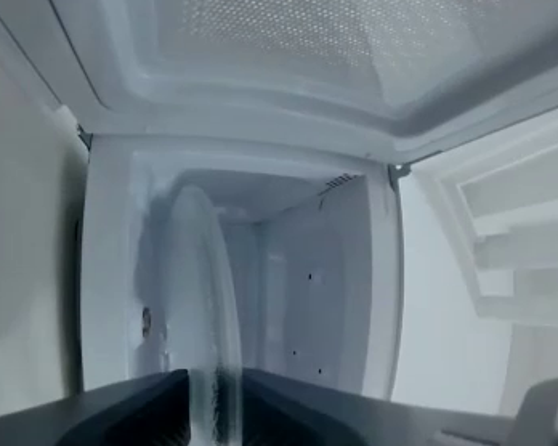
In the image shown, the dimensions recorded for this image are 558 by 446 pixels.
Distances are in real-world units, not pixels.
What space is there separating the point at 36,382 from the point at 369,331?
223 mm

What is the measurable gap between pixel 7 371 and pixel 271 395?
0.12 metres

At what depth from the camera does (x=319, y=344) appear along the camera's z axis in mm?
264

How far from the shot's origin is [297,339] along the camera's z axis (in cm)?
31.2

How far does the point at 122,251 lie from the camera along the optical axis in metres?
0.12

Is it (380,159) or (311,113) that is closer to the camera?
(311,113)

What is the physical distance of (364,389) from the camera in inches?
6.60

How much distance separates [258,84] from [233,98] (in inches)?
0.54

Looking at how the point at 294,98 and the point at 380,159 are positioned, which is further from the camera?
the point at 380,159

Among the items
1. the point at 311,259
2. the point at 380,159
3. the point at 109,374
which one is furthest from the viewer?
the point at 311,259

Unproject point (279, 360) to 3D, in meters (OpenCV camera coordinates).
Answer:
(0.010, 0.207, 0.339)

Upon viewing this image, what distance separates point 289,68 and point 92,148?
121 mm

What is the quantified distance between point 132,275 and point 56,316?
2.29 inches

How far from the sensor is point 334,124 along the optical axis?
0.14 metres

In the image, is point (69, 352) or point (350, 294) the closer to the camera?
point (69, 352)

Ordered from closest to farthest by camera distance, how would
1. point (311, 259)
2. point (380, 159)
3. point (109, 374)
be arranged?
1. point (109, 374)
2. point (380, 159)
3. point (311, 259)

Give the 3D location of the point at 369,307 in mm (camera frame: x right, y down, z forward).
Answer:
(71, 61, 180)

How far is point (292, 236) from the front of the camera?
1.060 ft

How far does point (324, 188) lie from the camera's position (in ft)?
0.76

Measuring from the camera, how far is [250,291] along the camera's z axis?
15.85 inches

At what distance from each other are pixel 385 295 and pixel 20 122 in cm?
25.2

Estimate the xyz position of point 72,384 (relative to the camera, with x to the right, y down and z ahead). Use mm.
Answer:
(-137, 112, 104)

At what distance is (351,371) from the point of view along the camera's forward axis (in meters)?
0.18
